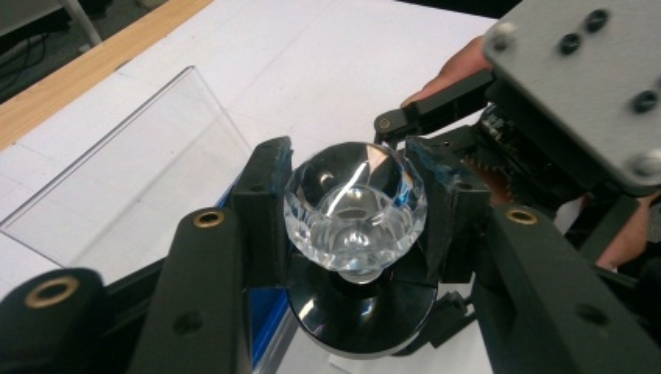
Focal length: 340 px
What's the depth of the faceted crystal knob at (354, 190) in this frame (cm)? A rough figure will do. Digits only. 10
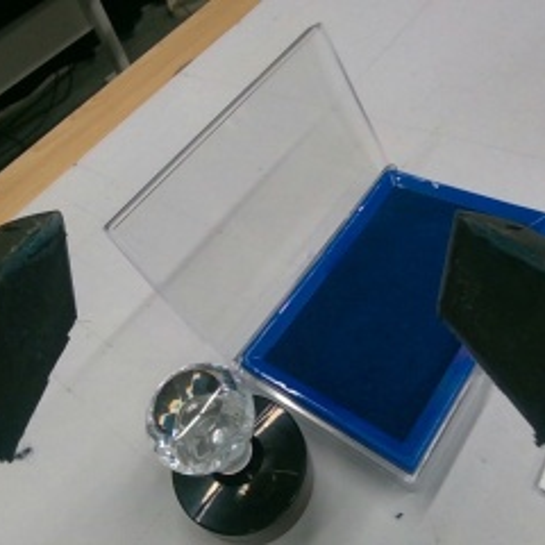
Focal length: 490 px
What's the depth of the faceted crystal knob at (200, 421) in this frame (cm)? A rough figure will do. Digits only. 15
